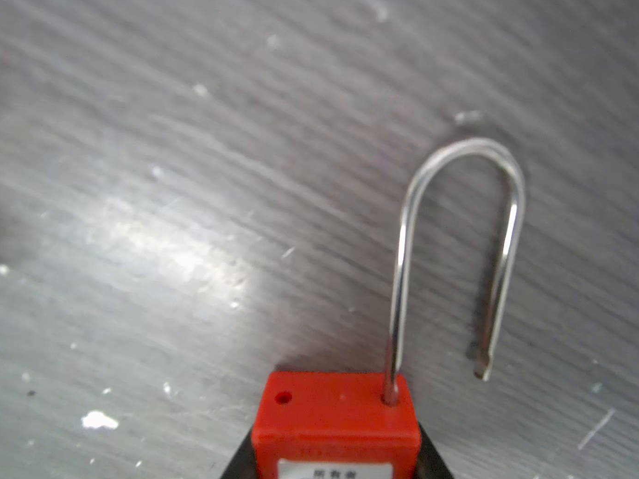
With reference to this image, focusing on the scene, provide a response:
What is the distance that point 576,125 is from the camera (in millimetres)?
63

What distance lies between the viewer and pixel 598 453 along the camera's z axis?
0.296 ft

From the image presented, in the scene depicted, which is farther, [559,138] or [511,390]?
[511,390]

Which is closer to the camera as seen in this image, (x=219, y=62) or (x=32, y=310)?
(x=219, y=62)

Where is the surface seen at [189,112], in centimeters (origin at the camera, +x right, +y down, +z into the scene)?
(-2.7, -2.5, 6.9)

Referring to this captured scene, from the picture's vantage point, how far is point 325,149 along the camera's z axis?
6.9 centimetres

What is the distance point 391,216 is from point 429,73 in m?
0.028

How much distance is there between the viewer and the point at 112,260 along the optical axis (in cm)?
8.1

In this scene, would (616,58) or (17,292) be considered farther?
(17,292)

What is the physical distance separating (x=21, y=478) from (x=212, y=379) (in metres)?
0.085

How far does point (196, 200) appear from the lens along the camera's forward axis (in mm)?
74

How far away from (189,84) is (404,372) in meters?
0.084

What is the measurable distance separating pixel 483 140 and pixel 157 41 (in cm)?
6.8

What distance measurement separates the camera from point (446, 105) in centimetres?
6.4

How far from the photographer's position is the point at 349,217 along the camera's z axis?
7.3 cm

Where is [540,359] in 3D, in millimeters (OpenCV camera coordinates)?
(62, 31, 81)

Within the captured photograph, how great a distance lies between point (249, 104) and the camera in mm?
67

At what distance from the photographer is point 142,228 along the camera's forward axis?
7.8cm

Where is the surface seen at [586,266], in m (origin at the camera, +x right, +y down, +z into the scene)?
(0.066, 0.006, 0.072)

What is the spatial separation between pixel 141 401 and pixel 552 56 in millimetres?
132

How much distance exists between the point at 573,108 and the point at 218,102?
0.241 feet
